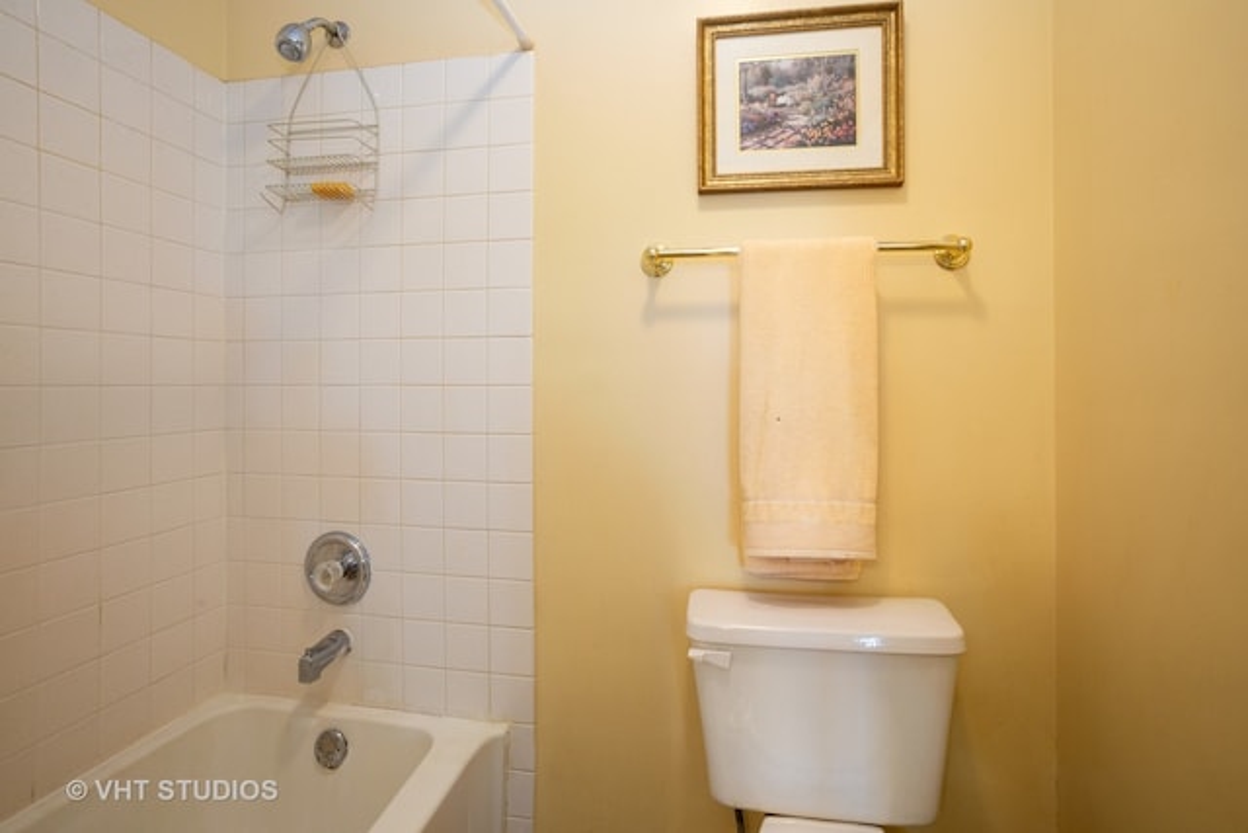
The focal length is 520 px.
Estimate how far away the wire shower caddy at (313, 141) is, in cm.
119.9
